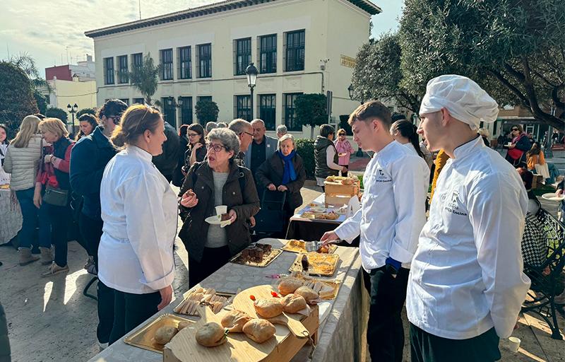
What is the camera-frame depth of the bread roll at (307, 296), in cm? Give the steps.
Edge pixels: (297, 288), (317, 302)
Physical size parallel to the image plane ≈ 12.6 cm
Size in the image = sqrt((317 - 297)^2 + (302 - 288)^2) = 24 px
Focal length ≈ 350 px
Distance from the camera = focal length * physical size / size in the image = 350 * 12.6 / 24 = 183.8 cm
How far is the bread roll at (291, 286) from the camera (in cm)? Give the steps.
Edge pixels: (278, 285), (302, 285)
Physical size parallel to the image plane ≈ 13.5 cm
Size in the image = 302 - 278 = 24 px
Distance from the camera = focal length * physical size / size in the image = 350 * 13.5 / 24 = 196.9 cm
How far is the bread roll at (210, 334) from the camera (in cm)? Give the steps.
Edge pixels: (195, 334), (226, 334)
Physical size parallel to the image plane ≈ 12.3 cm
Size in the image = 226 - 195 = 31 px
Distance from the camera = focal length * physical size / size in the image = 350 * 12.3 / 31 = 138.9 cm
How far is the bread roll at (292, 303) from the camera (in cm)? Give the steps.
Edge pixels: (281, 303), (306, 303)
Physical size parallel to the image plane ≈ 12.1 cm
Size in the image = 306 - 281 = 25 px
Distance from the camera = focal length * physical size / size in the image = 350 * 12.1 / 25 = 169.4 cm
